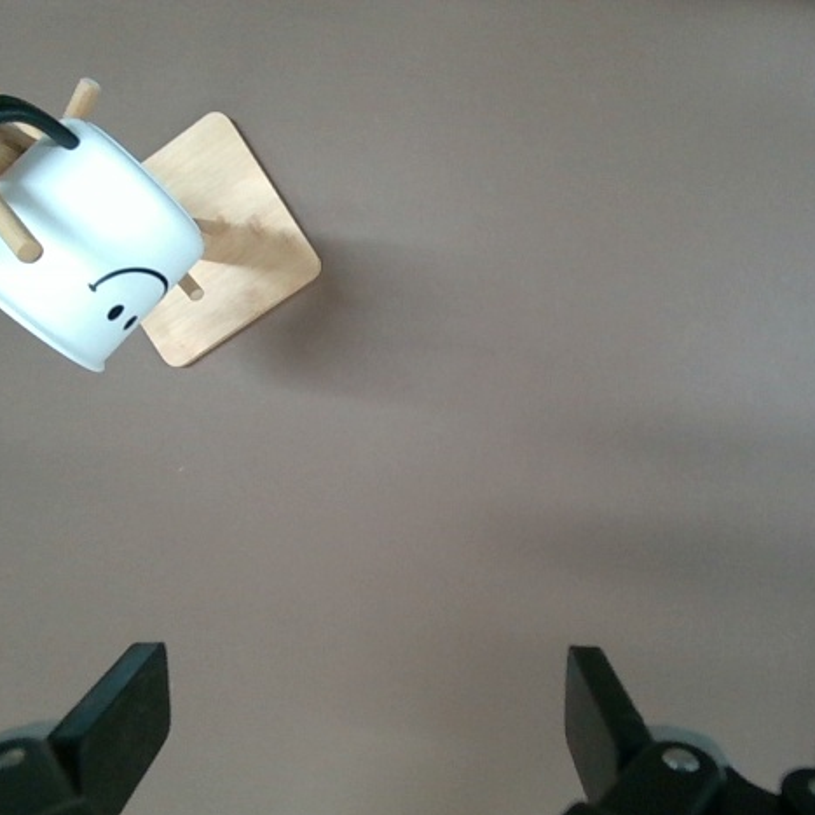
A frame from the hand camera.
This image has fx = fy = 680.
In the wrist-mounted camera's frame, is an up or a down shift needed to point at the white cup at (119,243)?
Up
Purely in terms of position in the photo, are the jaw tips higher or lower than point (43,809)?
Higher
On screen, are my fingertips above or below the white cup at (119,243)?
Below
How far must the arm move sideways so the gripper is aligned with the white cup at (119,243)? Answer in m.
Left 0.121 m
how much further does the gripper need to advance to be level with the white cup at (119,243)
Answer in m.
Approx. 0.152 m
